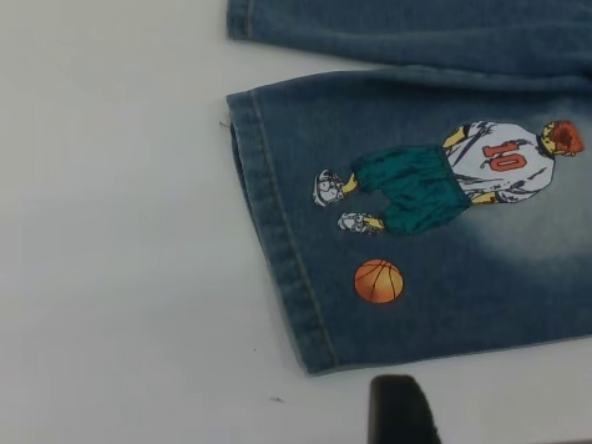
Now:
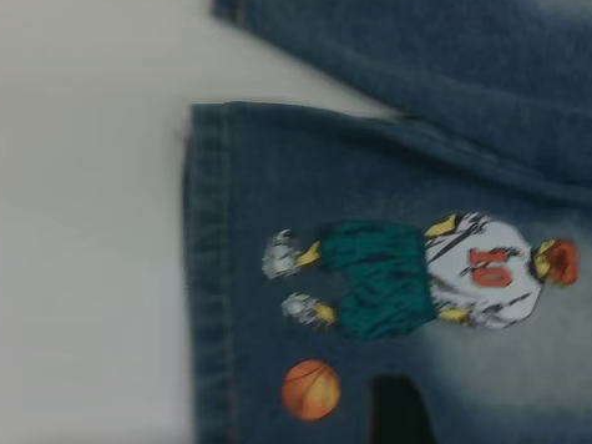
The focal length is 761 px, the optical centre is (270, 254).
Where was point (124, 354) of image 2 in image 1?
[218, 286]
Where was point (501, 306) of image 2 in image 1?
[523, 181]
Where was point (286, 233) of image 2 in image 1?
[326, 172]
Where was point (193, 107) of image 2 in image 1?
[227, 97]
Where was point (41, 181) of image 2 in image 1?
[124, 181]
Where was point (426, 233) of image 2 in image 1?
[444, 146]
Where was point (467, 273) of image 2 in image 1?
[487, 164]
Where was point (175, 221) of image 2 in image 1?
[234, 185]
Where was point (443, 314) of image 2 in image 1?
[475, 200]
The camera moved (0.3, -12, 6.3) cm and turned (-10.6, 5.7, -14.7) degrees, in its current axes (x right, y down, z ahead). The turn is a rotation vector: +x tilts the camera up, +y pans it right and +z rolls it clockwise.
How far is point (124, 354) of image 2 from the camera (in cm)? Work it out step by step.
Match in image 1: (218, 286)
Lens distortion: small
Corrected for the turn = (218, 286) rotated by (10.6, -5.7, 14.7) degrees = (152, 121)
Shift in y = 121 - 354 = -233 px
Pixels from centre = 121 - 254 = -133 px
Depth = (focal length * move down - pixels from centre * move ahead) / shift = (761 * (-12) - (-133) * 6.3) / (-233) = (-9132 - (-837.9)) / (-233) = -8294.1 / (-233) = 35.6 cm
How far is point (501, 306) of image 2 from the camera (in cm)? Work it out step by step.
Match in image 1: (523, 181)
Lens distortion: small
Corrected for the turn = (523, 181) rotated by (10.6, -5.7, 14.7) degrees = (476, 99)
Shift in y = 99 - 306 = -207 px
Pixels from centre = 99 - 254 = -155 px
Depth = (focal length * move down - pixels from centre * move ahead) / shift = (761 * (-12) - (-155) * 6.3) / (-207) = (-9132 - (-976.5)) / (-207) = -8155.5 / (-207) = 39.4 cm
